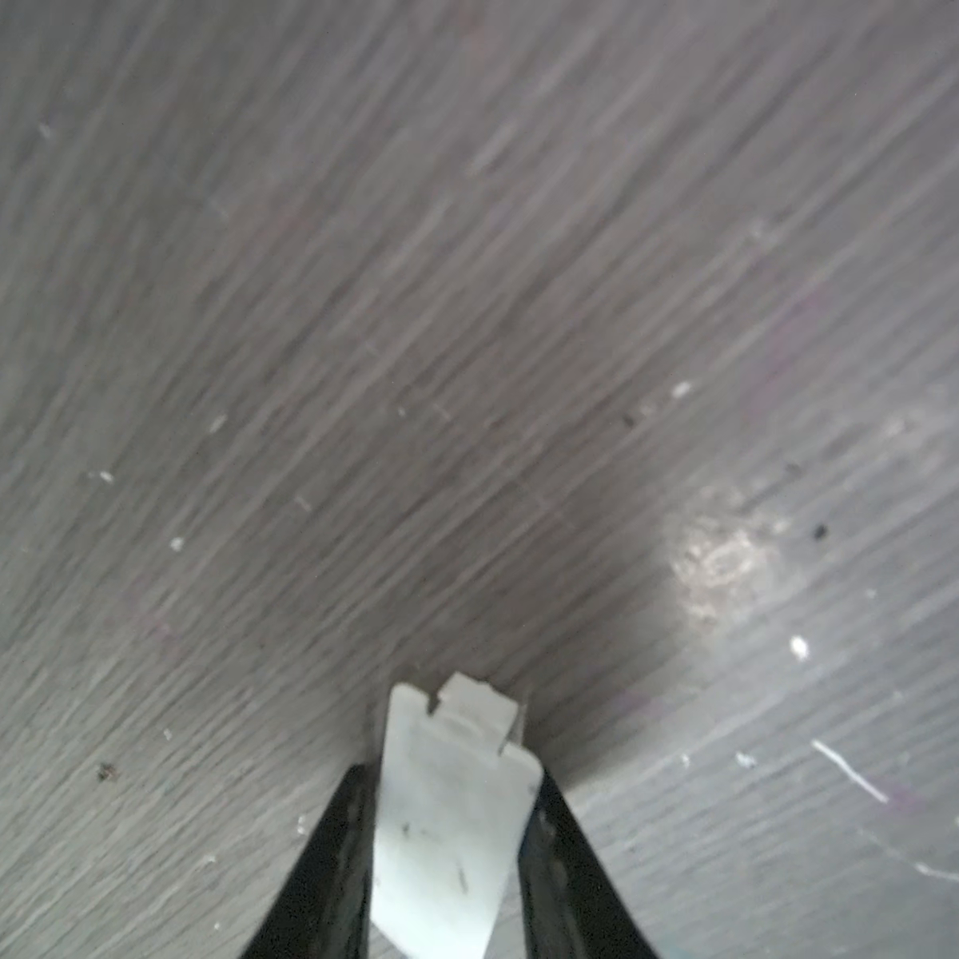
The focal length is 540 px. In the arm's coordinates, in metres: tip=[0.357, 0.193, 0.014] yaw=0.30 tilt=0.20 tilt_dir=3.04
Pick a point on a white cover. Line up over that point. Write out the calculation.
White cover: at (439, 848)
Going straight down, the gripper lands at: (444, 792)
Error right in the picture ≈ 0.001 m
Error up in the picture ≈ -0.009 m
Picture right, in the arm's axes = (cos(yaw), sin(yaw)) = (cos(0.30), sin(0.30)) = (0.955, 0.296)
Picture up, in the arm's axes = (-sin(yaw), cos(yaw)) = (-0.296, 0.955)
Move = error right · picture right + error up · picture up = 0.001 · (0.955, 0.296) + (-0.009) · (-0.296, 0.955) = (0.004, -0.008) m
New position = tip + move = (0.357, 0.193) + (0.004, -0.008) = (0.361, 0.185) m
Distance to move = √(0.004² + (-0.008)²) = 0.009 m
Already lined up (within 0.02 m)? 0.009 < 0.02, so yes
